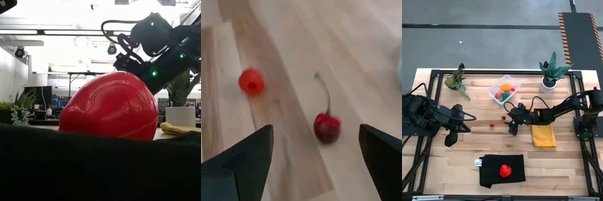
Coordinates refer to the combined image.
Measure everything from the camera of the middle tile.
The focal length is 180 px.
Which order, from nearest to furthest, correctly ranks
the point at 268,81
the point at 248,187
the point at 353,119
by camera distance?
the point at 248,187
the point at 353,119
the point at 268,81

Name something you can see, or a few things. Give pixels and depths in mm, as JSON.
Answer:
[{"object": "small dark-red stemmed cherry", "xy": [327, 128], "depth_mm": 136}, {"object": "small round red berry", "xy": [252, 82], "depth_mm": 160}]

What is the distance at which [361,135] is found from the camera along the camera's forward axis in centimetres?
10.3

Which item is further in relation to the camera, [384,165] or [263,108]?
[263,108]

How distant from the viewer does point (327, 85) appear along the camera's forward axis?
174 millimetres

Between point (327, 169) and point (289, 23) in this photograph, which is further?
point (289, 23)

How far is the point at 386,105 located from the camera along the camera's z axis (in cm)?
15.9

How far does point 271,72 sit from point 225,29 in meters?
0.102

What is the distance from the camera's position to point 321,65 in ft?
0.622

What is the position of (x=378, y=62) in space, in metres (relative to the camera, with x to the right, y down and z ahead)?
(0.081, -0.040, 0.189)

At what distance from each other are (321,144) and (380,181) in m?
0.063

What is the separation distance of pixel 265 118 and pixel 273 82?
40 millimetres

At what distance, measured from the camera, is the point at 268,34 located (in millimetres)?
222

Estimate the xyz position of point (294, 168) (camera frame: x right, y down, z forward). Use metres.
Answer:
(-0.005, 0.050, 0.133)

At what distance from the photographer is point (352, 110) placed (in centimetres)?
15.8

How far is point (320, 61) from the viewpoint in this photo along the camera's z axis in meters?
0.193

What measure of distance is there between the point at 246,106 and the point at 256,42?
0.290 ft

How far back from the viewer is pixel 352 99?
0.165 metres
